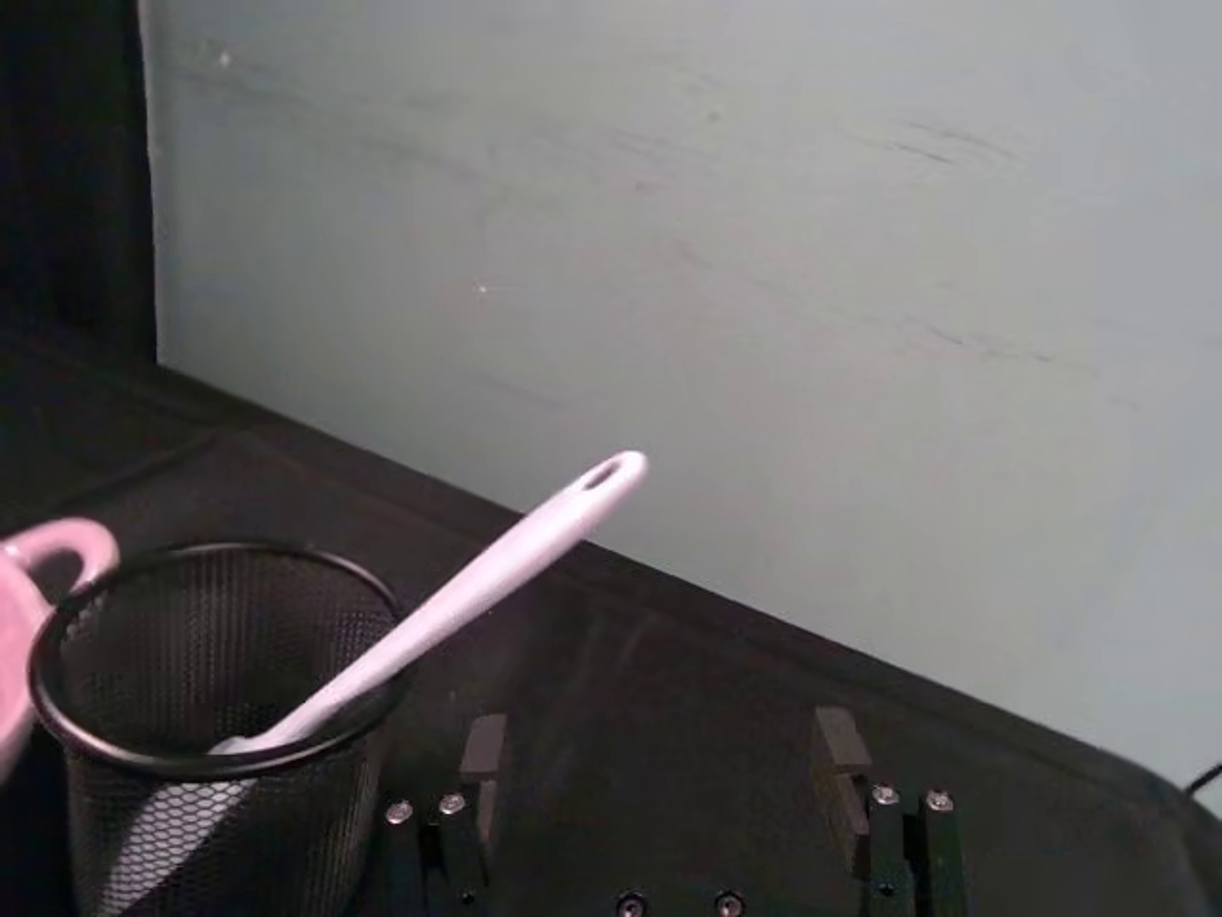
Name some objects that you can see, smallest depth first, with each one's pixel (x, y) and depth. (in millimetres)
- white spatula: [142, 864], 175 mm
- black mesh cup: [174, 654], 220 mm

